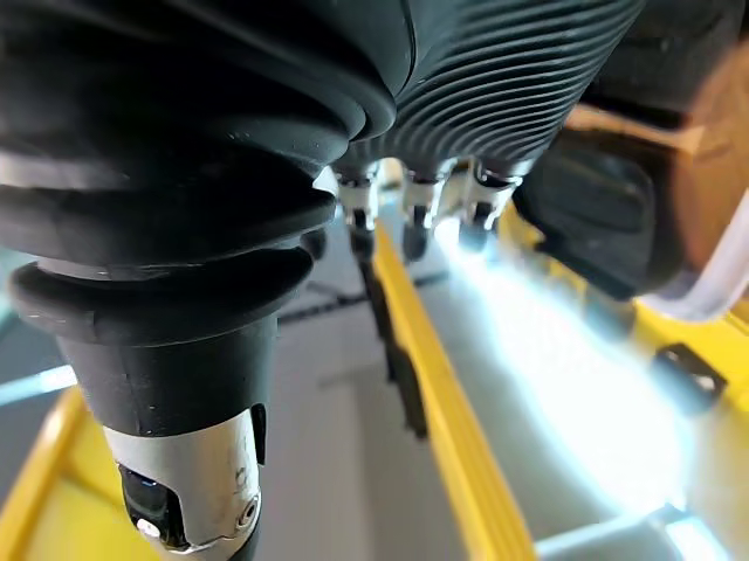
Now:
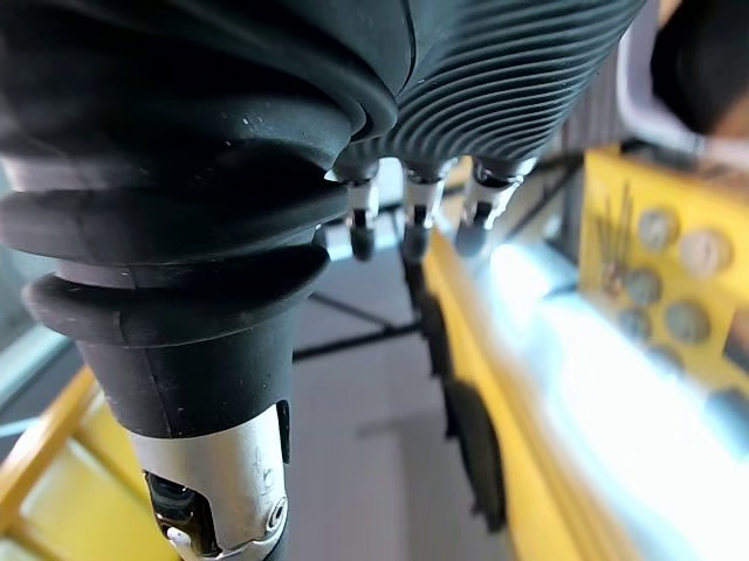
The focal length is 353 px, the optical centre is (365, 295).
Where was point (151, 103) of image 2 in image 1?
on the gripper
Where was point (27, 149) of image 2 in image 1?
on the gripper
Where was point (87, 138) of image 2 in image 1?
on the gripper
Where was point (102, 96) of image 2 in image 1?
on the gripper
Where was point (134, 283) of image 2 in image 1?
on the gripper
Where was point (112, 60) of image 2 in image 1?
on the gripper
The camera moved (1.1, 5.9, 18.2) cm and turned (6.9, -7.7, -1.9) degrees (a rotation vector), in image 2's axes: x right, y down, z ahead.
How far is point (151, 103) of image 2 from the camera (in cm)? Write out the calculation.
Same point in image 1: it moves with the camera, so can't triangulate
Depth by eye ≈ 4.3 cm
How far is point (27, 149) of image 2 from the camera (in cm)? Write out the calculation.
Same point in image 1: it moves with the camera, so can't triangulate
Depth by eye ≈ 4.7 cm
